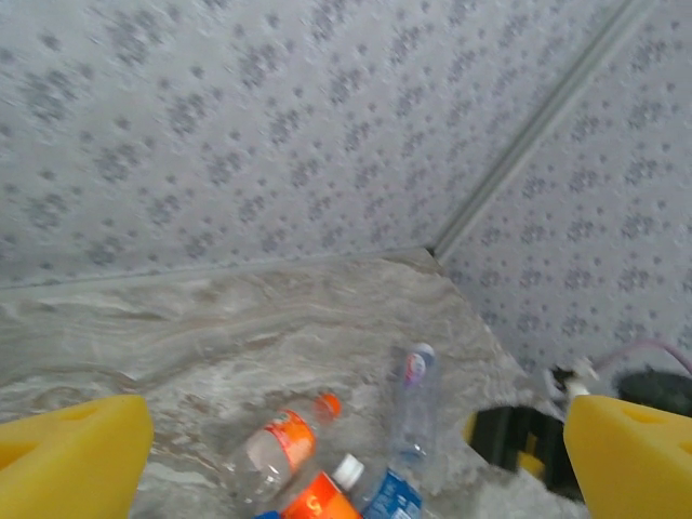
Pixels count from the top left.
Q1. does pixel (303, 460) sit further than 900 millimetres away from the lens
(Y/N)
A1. N

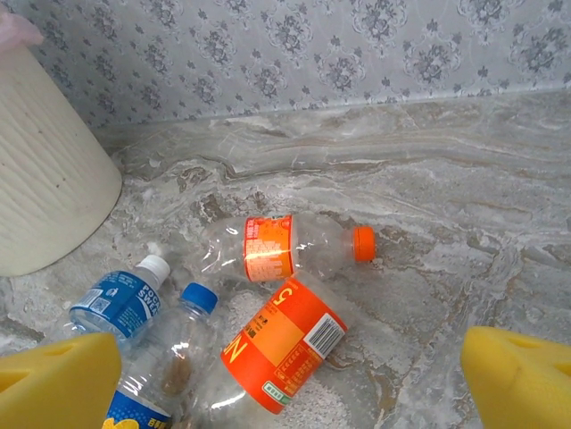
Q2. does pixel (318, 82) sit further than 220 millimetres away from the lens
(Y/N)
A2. Y

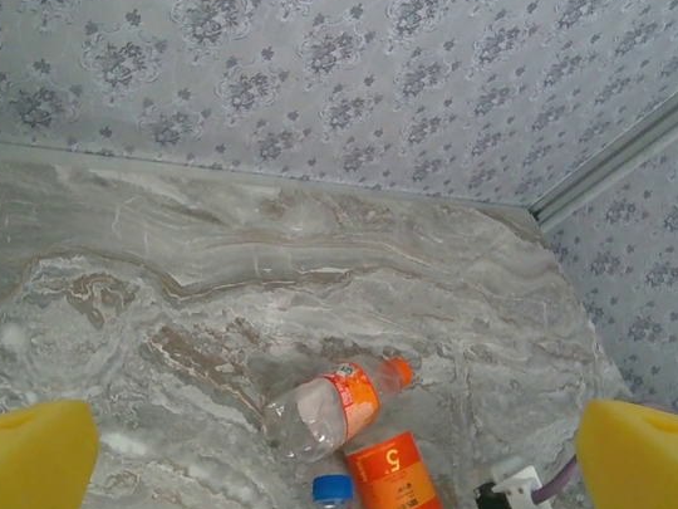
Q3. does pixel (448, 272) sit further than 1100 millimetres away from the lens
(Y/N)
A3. N

